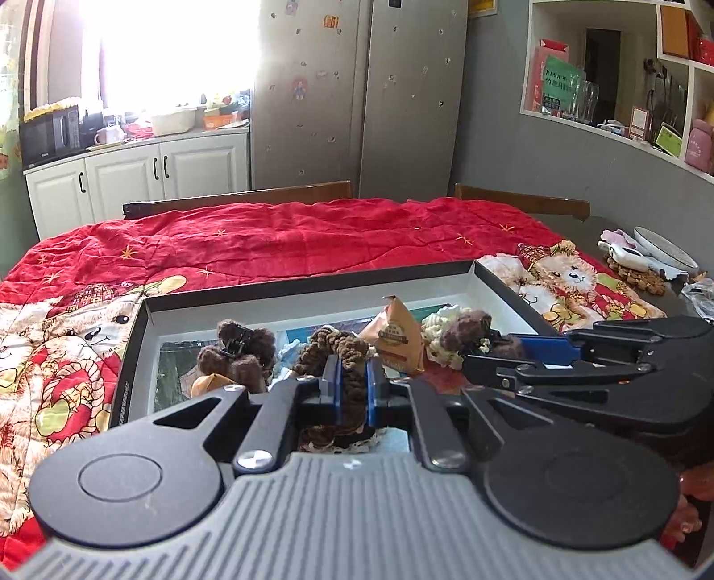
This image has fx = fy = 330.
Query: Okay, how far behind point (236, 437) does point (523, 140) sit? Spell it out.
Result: One hundred three centimetres.
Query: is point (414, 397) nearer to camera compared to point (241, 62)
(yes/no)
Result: Yes.
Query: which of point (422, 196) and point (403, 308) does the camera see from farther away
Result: Point (422, 196).
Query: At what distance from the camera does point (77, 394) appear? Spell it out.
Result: Eighteen centimetres.
